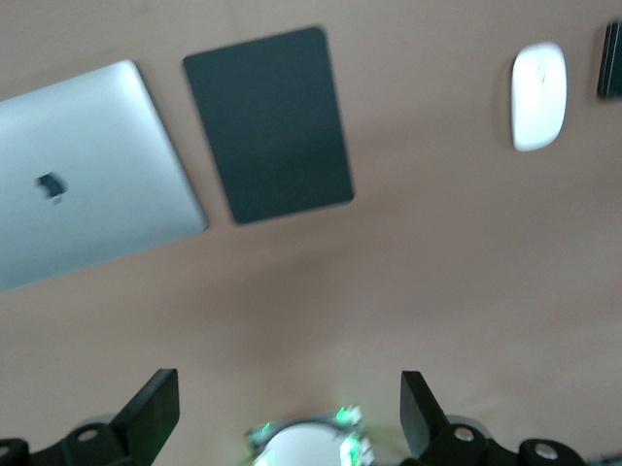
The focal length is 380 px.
- Report the depth value at the surface at (78, 60).
(1) 0.200 m (2) 1.671 m (3) 0.405 m (4) 0.823 m
- (3)
- Say the depth of the mouse located at (539, 94).
(1) 0.846 m (2) 0.433 m
- (2)
- How far does the camera sit from the surface at (287, 375)?
(1) 1.132 m (2) 0.606 m
- (2)
